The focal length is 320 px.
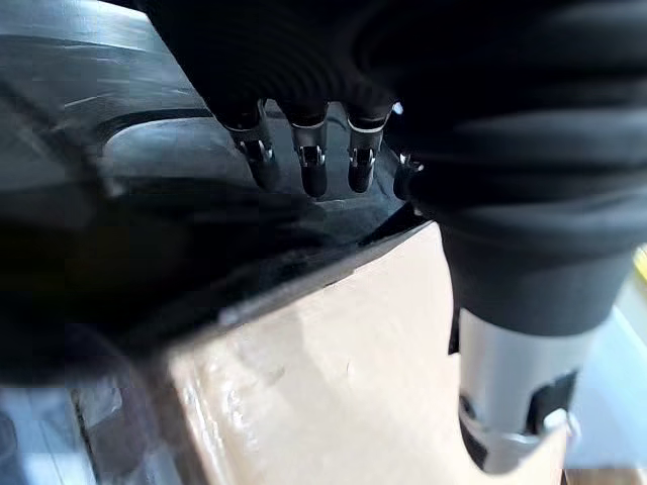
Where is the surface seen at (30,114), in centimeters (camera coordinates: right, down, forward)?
(-14.0, -6.9, 14.7)

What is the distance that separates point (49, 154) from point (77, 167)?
0.042ft

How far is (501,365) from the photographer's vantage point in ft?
0.20

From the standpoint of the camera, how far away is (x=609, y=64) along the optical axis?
1.43 inches

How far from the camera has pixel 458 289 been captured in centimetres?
6.6

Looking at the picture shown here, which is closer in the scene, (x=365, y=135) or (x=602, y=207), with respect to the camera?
(x=602, y=207)

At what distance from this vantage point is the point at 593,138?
40 mm

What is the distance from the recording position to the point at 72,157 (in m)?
0.15

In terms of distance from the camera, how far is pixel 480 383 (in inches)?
2.64

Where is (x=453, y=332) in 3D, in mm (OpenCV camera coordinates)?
(29, 17, 75)

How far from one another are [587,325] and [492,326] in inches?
0.56

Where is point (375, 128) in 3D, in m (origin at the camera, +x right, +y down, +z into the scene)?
(0.020, -0.059, 0.142)

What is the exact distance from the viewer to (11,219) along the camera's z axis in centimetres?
13.0

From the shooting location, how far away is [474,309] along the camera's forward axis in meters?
0.06

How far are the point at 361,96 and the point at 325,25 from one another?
0.03 m

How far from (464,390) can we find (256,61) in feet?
0.29

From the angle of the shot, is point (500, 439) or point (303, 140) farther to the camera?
point (303, 140)

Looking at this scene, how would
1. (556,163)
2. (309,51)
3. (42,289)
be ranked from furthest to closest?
(42,289) > (309,51) > (556,163)

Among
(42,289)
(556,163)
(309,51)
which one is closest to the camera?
(556,163)

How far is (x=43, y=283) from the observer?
0.13m

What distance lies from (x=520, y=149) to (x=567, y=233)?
0.047 ft
